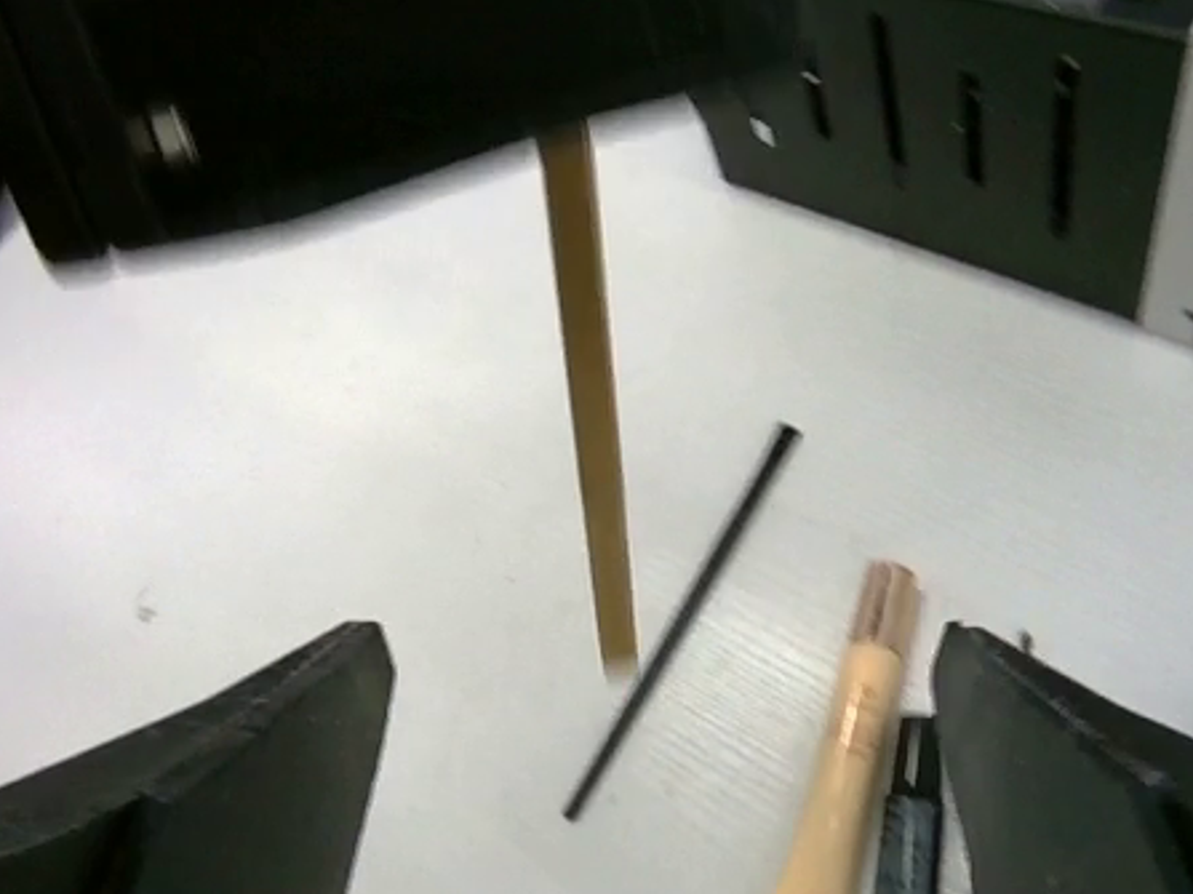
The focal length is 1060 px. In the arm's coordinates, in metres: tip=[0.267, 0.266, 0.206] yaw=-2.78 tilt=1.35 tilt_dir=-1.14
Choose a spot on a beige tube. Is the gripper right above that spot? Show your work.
Beige tube: at (847, 772)
Where the gripper would land: (844, 863)
Error right in the picture ~ 0.004 m
Error up in the picture ~ 0.026 m
Picture right, in the arm's axes = (cos(yaw), sin(yaw)) = (cos(-2.78), sin(-2.78)) = (-0.935, -0.354)
Picture up, in the arm's axes = (-sin(yaw), cos(yaw)) = (0.354, -0.935)
Move = error right * picture right + error up * picture up = 0.004 * (-0.935, -0.354) + 0.026 * (0.354, -0.935) = (0.005, -0.026) m
Goal = tip + move = (0.267, 0.266) + (0.005, -0.026) = (0.272, 0.240) m
Distance to move = sqrt(0.005**2 + (-0.026)**2) = 0.026 m
Lined up (within 0.02 m)? 0.026 >= 0.02, so no
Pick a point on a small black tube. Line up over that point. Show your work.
Small black tube: at (900, 892)
Where the gripper would land: (844, 863)
Error right in the picture ~ 0.016 m
Error up in the picture ~ -0.009 m
Picture right, in the arm's axes = (cos(yaw), sin(yaw)) = (cos(-2.78), sin(-2.78)) = (-0.935, -0.354)
Picture up, in the arm's axes = (-sin(yaw), cos(yaw)) = (0.354, -0.935)
Move = error right * picture right + error up * picture up = 0.016 * (-0.935, -0.354) + (-0.009) * (0.354, -0.935) = (-0.018, 0.003) m
Goal = tip + move = (0.267, 0.266) + (-0.018, 0.003) = (0.249, 0.269) m
Distance to move = sqrt((-0.018)**2 + 0.003**2) = 0.018 m
Already lined up (within 0.02 m)? 0.018 < 0.02, so yes
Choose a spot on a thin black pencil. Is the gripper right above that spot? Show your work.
Thin black pencil: at (697, 591)
Where the gripper would land: (844, 863)
Error right in the picture ~ -0.046 m
Error up in the picture ~ 0.098 m
Picture right, in the arm's axes = (cos(yaw), sin(yaw)) = (cos(-2.78), sin(-2.78)) = (-0.935, -0.354)
Picture up, in the arm's axes = (-sin(yaw), cos(yaw)) = (0.354, -0.935)
Move = error right * picture right + error up * picture up = -0.046 * (-0.935, -0.354) + 0.098 * (0.354, -0.935) = (0.078, -0.075) m
Goal = tip + move = (0.267, 0.266) + (0.078, -0.075) = (0.345, 0.191) m
Distance to move = sqrt(0.078**2 + (-0.075)**2) = 0.108 m
Lined up (within 0.02 m)? 0.108 >= 0.02, so no
